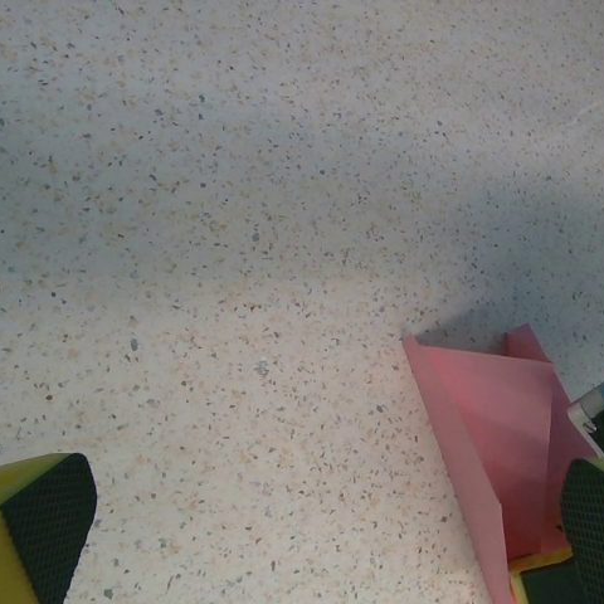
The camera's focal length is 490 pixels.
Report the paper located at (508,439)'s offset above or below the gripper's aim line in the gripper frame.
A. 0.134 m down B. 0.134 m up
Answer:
A
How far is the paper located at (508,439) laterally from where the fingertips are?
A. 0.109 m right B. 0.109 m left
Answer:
A
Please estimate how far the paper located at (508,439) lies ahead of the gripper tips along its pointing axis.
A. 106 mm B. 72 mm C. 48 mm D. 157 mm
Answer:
D
